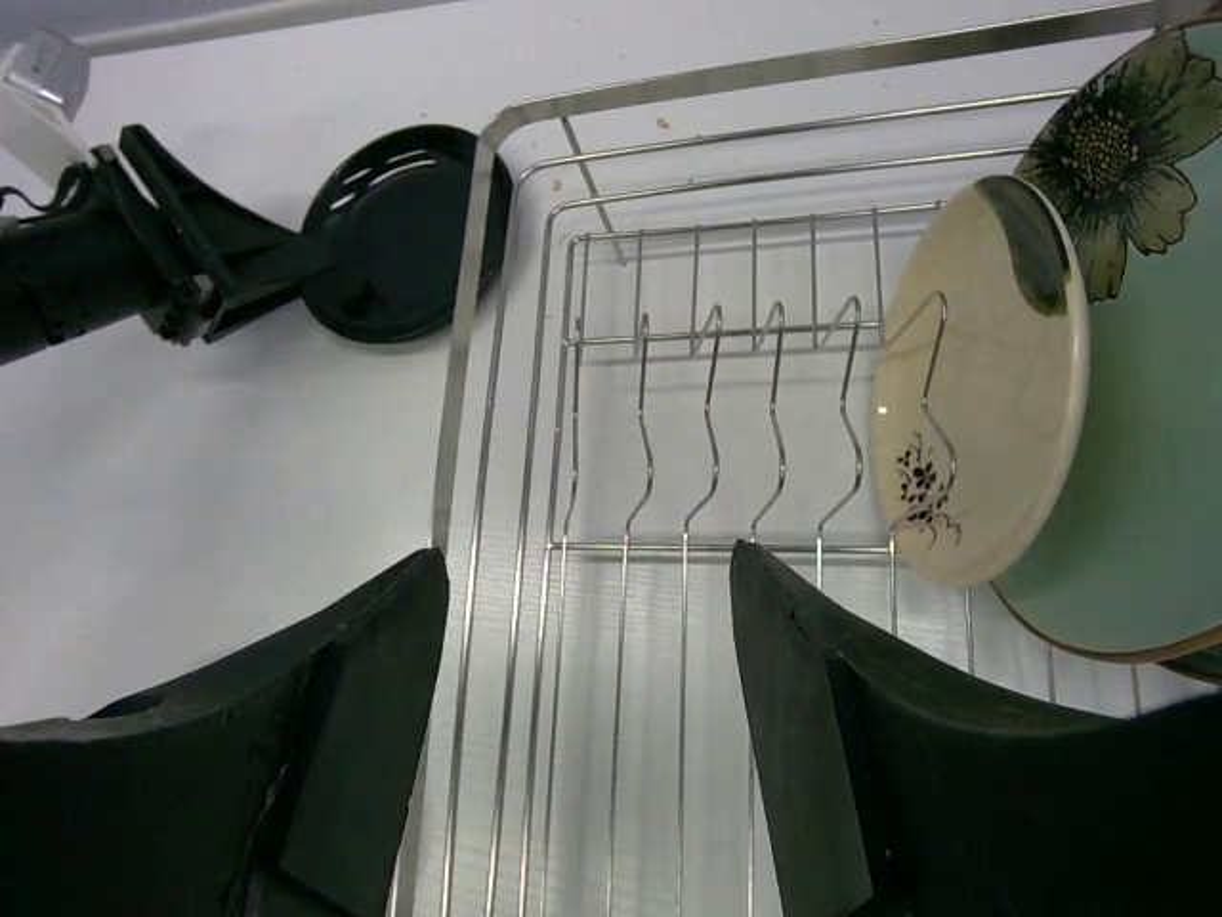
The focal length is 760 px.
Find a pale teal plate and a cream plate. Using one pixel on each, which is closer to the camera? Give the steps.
Pale teal plate: pixel (1117, 581), depth ~ 22.3 cm
Cream plate: pixel (969, 478), depth ~ 27.0 cm
Comparison: 22.3 < 27.0
Closer: pale teal plate
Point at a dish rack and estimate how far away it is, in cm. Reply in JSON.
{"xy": [659, 381], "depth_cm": 40.5}
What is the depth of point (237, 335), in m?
0.50
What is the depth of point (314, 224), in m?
0.48
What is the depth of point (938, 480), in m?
0.29
